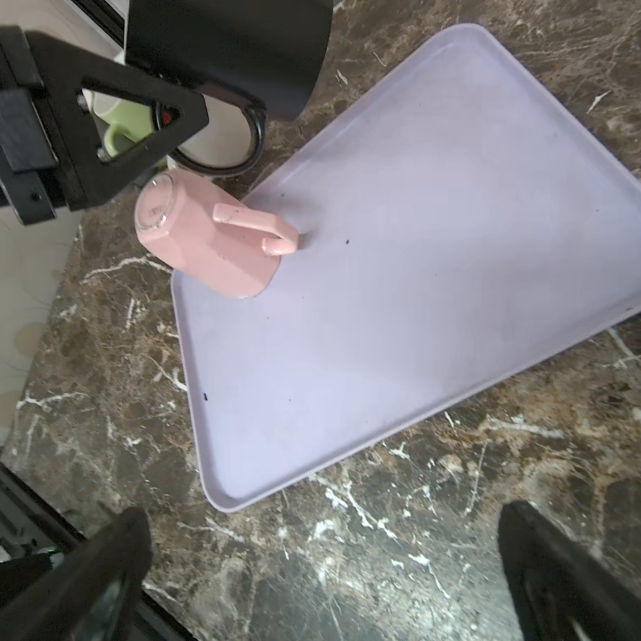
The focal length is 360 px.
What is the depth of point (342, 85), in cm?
37.6
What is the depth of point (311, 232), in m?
0.343
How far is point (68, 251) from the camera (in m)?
0.646
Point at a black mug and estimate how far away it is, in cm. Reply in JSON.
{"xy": [240, 49], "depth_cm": 18.8}
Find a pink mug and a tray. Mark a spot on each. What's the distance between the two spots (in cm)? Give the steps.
Pink mug: pixel (223, 241), depth ≈ 29.6 cm
Tray: pixel (486, 239), depth ≈ 26.0 cm
Difference across the image ≈ 20.2 cm
Depth difference = 29.6 - 26.0 = 3.6 cm
Distance = √(difference across the image² + depth difference²) = √(20.2² + 3.6²) = 20.5 cm
